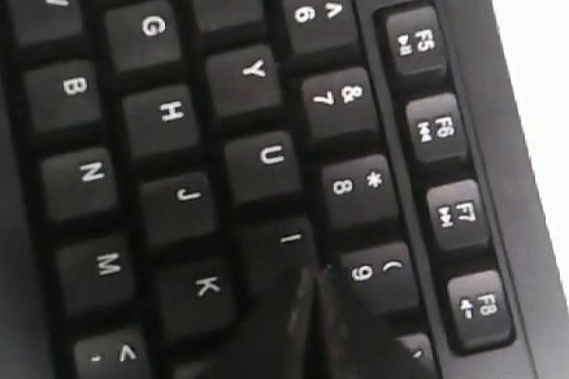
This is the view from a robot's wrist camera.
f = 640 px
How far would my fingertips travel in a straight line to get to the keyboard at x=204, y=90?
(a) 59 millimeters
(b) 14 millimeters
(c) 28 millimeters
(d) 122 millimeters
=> a
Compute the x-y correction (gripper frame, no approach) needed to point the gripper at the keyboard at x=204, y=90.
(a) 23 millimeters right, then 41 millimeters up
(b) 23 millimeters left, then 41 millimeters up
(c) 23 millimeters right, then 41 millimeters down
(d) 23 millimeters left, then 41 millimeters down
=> b
